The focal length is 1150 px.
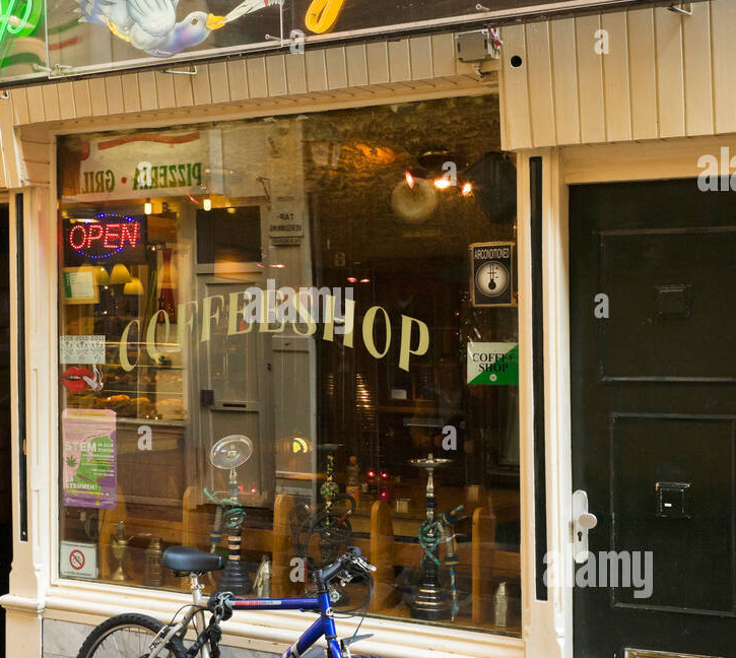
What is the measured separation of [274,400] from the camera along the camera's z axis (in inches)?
242

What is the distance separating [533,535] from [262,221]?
2.21 metres

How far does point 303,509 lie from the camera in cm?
606

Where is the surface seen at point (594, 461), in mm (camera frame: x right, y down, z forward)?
(1014, 597, 5250)

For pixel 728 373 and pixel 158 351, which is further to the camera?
pixel 158 351

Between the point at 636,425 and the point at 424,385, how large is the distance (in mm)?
1056

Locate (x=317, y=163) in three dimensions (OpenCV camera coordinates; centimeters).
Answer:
(-26, -85, 599)

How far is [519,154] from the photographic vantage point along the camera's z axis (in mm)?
5249

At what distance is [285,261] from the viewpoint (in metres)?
6.10

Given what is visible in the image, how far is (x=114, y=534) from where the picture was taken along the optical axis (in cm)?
654

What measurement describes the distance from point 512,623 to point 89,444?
2689 millimetres

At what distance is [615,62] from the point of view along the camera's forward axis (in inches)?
194

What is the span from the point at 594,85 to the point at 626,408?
55.5 inches

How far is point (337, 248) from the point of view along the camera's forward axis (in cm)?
594

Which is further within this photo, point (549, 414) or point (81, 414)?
point (81, 414)

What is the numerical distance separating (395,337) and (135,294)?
166cm

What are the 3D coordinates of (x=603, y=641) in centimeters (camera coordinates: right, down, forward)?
(105, 139, 519)

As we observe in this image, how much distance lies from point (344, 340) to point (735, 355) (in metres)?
1.91

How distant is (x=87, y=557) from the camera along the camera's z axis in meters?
6.56

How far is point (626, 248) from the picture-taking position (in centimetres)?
520
